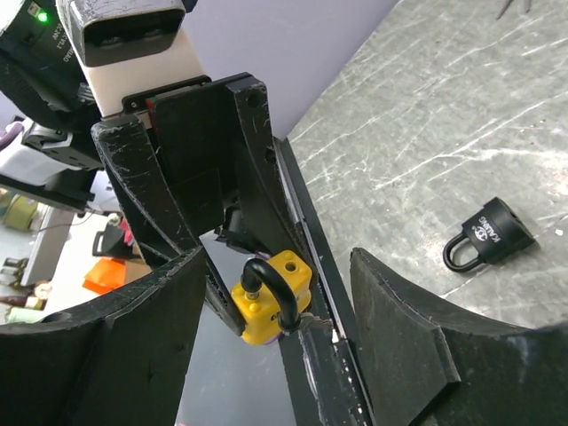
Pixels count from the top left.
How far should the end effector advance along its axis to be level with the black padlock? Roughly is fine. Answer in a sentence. The fingertips would come level with the black padlock after a forward move of 132 millimeters.
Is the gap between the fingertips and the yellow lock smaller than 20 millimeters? no
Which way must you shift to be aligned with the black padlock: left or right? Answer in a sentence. Horizontally, the black padlock is offset from the gripper to the right.
